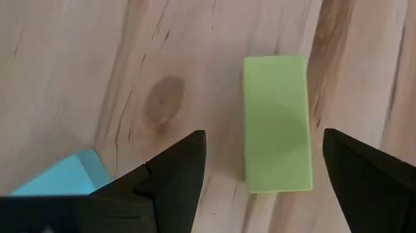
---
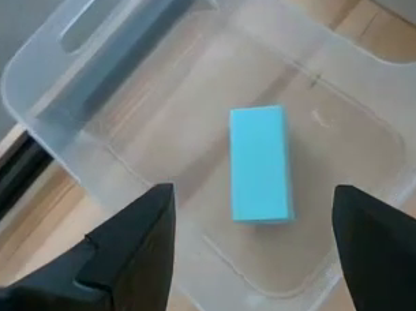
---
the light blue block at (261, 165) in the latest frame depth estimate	22.8 cm
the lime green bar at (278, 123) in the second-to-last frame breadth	2.9 cm
